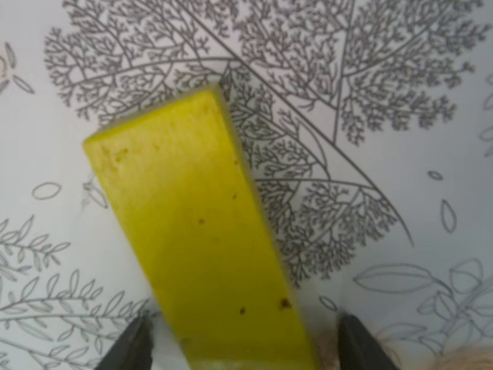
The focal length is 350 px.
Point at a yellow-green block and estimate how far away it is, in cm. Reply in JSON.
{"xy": [210, 254], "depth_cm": 7.4}
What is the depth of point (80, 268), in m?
0.090
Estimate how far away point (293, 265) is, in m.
0.090
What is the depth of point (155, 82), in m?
0.078
